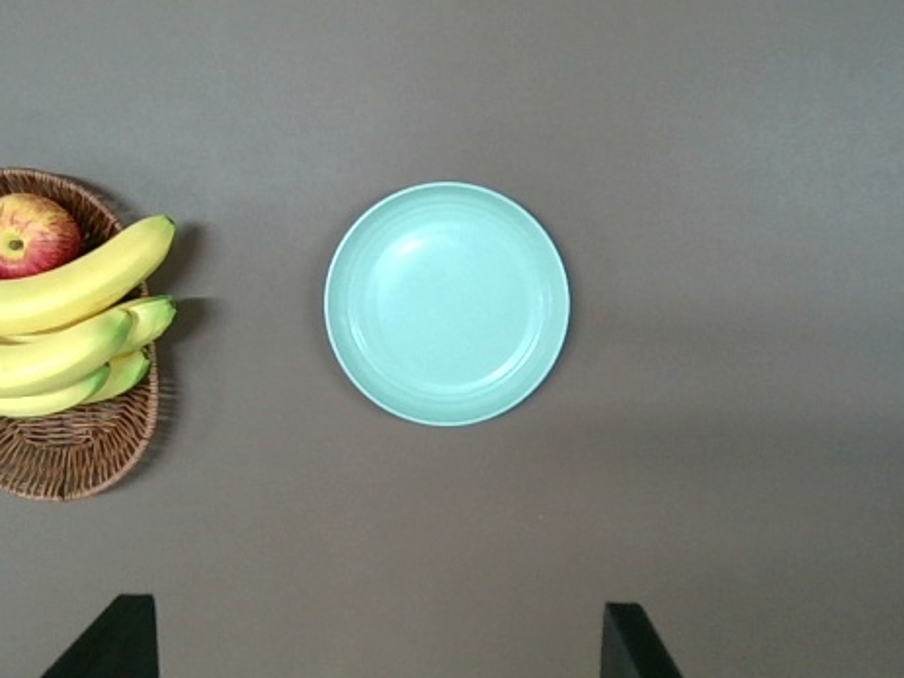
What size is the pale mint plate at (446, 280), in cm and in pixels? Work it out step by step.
Actual size ≈ 19.9 cm
Edge pixels: (325, 303), (569, 303)
Apparent size = 569 - 325 = 244 px
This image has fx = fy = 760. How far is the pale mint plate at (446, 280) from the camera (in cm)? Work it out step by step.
Distance from the camera = focal length × actual size / apparent size = 760 × 19.9 / 244 = 62.0 cm
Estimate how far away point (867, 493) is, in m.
0.652
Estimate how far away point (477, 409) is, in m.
0.635
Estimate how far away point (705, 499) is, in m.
0.659
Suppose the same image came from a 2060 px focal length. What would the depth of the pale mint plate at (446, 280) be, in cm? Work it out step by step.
Distance from the camera = focal length × actual size / apparent size = 2060 × 19.9 / 244 = 168.0 cm
